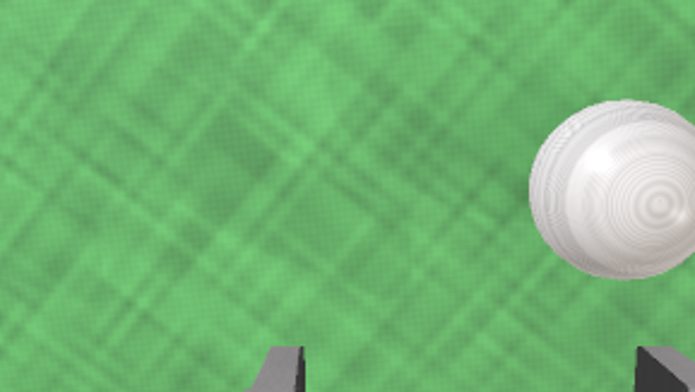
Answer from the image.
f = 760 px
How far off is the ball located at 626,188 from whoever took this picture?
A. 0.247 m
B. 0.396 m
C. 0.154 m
C. 0.154 m
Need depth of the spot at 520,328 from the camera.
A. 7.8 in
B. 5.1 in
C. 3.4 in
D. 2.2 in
A. 7.8 in
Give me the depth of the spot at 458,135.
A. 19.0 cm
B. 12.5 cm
A. 19.0 cm
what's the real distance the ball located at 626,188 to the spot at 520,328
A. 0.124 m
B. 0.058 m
B. 0.058 m
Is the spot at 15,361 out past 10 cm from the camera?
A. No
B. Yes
B. Yes
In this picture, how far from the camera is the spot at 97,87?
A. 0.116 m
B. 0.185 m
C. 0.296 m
B. 0.185 m
